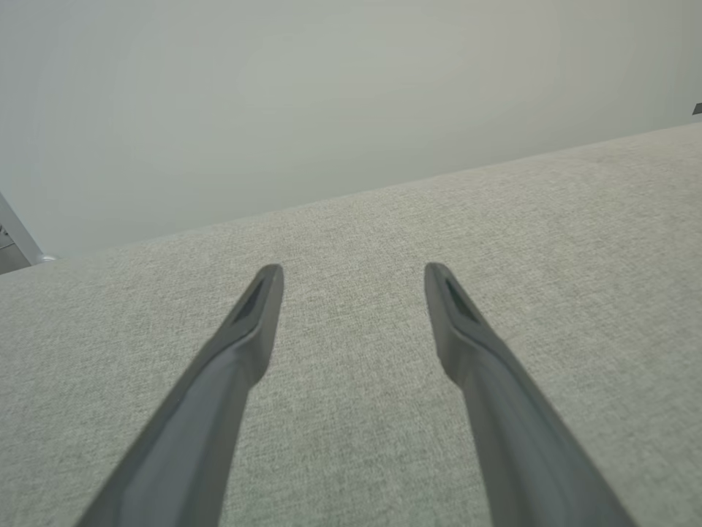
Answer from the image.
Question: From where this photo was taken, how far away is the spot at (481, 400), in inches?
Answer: 2.8 in from the camera.

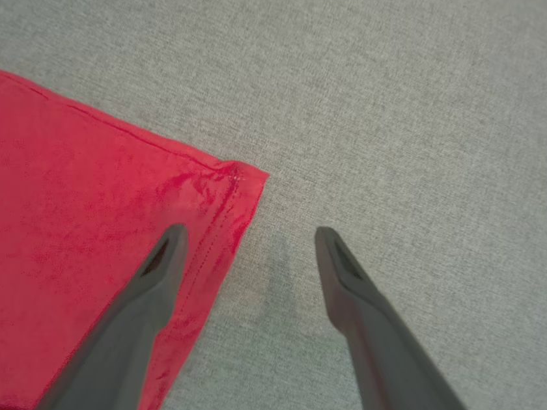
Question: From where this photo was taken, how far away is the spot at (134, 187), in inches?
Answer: 5.9 in from the camera.

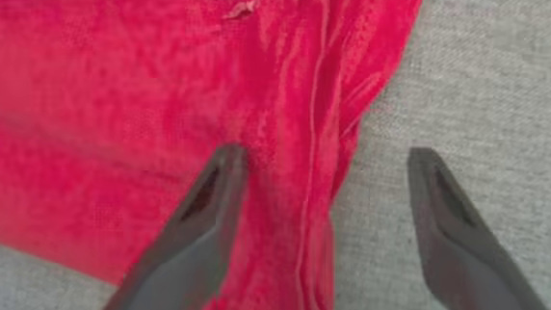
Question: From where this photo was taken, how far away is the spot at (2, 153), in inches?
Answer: 5.4 in from the camera.

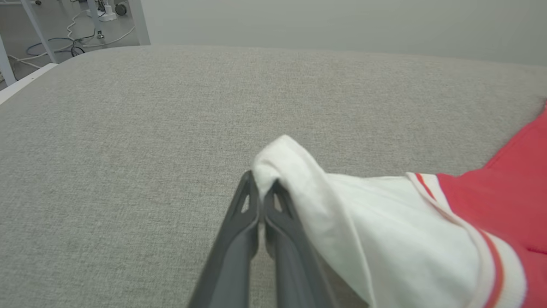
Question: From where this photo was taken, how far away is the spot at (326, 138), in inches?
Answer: 9.2 in from the camera.

